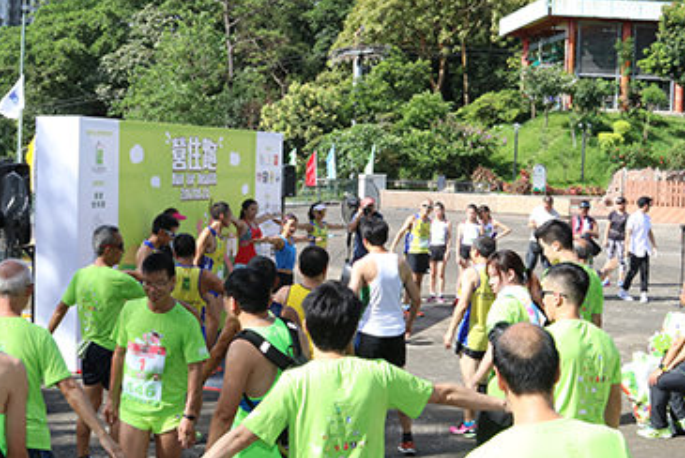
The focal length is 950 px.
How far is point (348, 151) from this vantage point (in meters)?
46.6

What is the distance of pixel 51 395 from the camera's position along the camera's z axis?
902cm

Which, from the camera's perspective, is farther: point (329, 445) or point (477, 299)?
point (477, 299)

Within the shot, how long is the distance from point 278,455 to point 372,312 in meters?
3.08

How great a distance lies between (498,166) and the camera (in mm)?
47721

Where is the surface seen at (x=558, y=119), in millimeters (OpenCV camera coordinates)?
(10965, -5612, 49595)

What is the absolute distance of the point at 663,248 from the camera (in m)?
27.2

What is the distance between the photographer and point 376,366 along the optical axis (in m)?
3.53

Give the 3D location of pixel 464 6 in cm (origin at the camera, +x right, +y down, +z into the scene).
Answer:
(689, -1268, 5491)

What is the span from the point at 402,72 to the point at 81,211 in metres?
41.9

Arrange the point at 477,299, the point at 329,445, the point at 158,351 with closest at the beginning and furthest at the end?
the point at 329,445
the point at 158,351
the point at 477,299

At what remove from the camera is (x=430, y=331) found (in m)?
13.2

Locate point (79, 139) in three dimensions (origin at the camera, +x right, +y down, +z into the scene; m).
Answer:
(-2.69, -0.91, 9.51)

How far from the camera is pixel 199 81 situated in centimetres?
4535

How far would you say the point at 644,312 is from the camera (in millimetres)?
15287

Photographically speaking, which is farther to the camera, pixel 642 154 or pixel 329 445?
pixel 642 154

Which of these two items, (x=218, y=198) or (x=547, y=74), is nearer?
(x=218, y=198)

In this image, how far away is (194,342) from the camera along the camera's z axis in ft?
17.4

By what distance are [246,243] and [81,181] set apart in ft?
7.21

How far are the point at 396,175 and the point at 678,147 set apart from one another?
1295 centimetres

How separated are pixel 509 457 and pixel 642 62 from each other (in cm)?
4969

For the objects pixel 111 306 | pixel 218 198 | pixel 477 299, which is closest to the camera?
pixel 111 306

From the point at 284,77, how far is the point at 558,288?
174 feet
